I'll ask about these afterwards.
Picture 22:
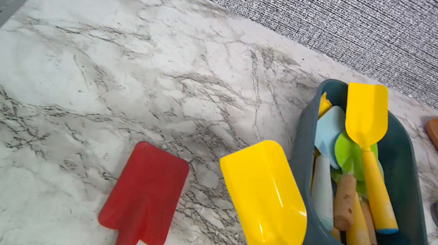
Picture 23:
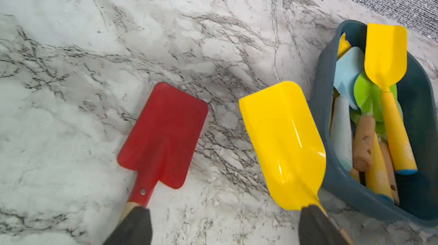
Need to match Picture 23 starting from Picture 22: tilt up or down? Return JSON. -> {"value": "down"}
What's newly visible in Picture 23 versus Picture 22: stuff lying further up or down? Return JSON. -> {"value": "down"}
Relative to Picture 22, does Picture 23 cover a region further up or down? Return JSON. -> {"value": "down"}
